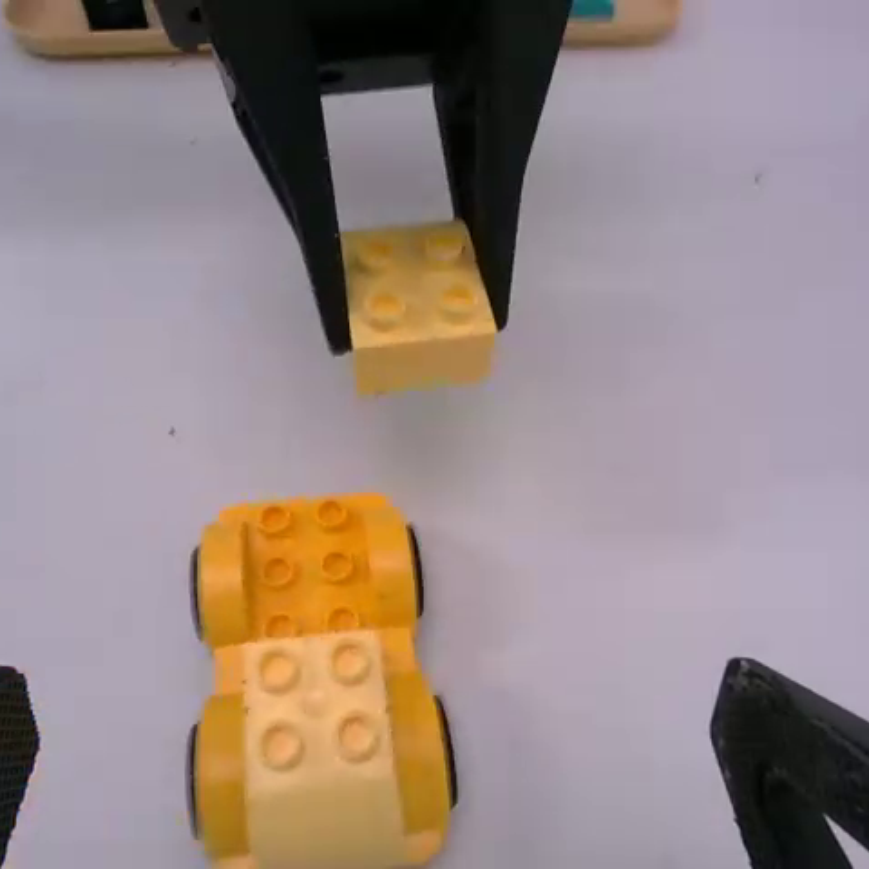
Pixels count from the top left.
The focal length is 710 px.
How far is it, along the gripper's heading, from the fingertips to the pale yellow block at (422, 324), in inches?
around 3.3 in
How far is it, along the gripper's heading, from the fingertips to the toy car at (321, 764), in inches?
around 1.4 in
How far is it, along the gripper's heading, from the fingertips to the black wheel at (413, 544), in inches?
around 3.8 in
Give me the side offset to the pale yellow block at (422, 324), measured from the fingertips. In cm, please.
1.1 cm right
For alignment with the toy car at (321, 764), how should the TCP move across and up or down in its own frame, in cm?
1.0 cm left, then 5.5 cm down
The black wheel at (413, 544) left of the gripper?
no
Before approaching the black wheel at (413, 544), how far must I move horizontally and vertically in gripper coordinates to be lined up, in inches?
0.5 in right, then 1.6 in down
